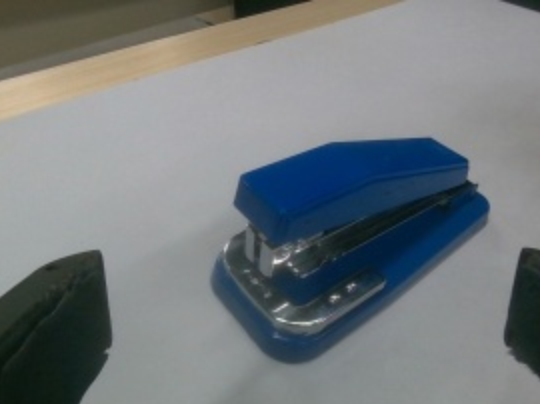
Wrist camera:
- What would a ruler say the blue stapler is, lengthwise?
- It comes to about 4.5 in.
